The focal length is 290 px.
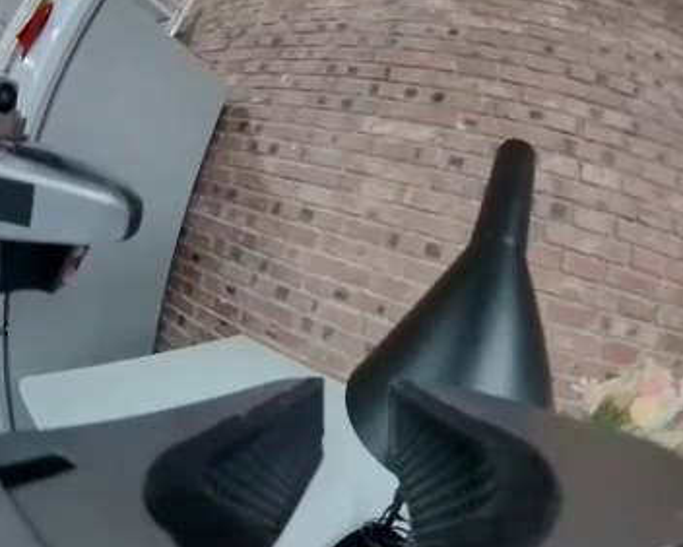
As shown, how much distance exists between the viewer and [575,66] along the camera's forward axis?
1.792 feet

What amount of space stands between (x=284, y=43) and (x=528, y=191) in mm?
1043

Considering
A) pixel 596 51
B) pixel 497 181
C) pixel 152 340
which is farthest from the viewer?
pixel 152 340

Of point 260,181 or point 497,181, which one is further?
point 260,181

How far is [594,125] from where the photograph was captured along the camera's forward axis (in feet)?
1.79

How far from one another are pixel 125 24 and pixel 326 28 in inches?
25.08

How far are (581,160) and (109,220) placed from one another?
2.891ft

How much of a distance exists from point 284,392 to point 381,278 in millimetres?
660

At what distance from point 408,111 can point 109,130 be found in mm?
781

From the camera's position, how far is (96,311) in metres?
0.69

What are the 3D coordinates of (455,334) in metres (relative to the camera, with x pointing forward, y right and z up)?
(0.167, 0.067, -0.037)

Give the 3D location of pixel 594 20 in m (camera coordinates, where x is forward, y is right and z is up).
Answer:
(0.501, 0.777, 0.744)

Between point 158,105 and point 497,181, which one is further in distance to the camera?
point 158,105

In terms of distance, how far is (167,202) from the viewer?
2.674 ft

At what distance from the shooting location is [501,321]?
6.44 inches

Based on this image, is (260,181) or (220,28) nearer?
(260,181)

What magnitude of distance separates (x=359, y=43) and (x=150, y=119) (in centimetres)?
67.0

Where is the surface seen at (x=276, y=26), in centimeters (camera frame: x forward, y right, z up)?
(85.9, -26.2, 92.1)

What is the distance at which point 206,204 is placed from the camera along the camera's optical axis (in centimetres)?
94.5

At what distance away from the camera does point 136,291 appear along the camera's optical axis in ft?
2.67

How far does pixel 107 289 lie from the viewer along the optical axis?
71.5cm

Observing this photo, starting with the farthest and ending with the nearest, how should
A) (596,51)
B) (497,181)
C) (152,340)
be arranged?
(152,340) > (596,51) > (497,181)

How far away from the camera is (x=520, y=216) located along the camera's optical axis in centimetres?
20.7
